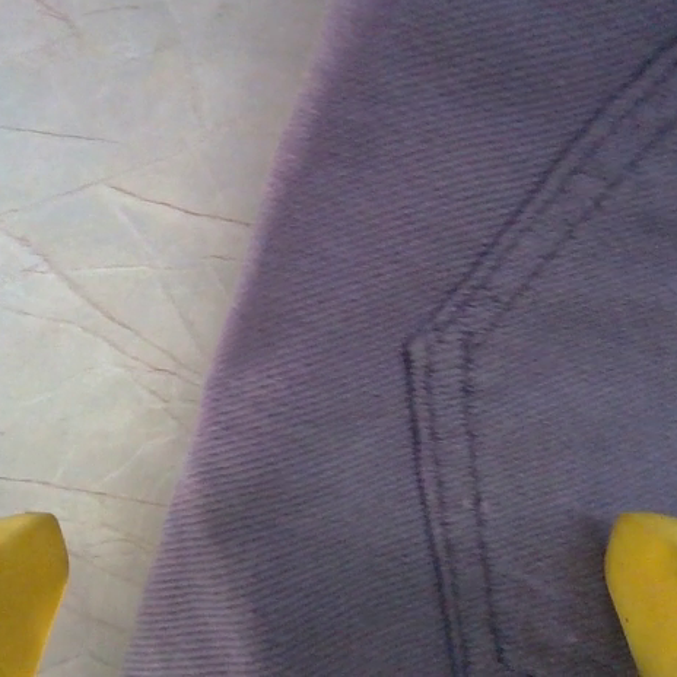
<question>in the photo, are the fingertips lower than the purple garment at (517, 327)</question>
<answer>yes</answer>
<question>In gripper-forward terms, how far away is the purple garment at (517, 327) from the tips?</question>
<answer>approx. 30 millimetres</answer>
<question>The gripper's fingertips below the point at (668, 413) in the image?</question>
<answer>yes</answer>
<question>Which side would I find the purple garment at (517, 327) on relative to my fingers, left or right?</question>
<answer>right</answer>
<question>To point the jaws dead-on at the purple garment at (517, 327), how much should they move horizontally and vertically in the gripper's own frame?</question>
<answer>right 35 millimetres, up 25 millimetres</answer>
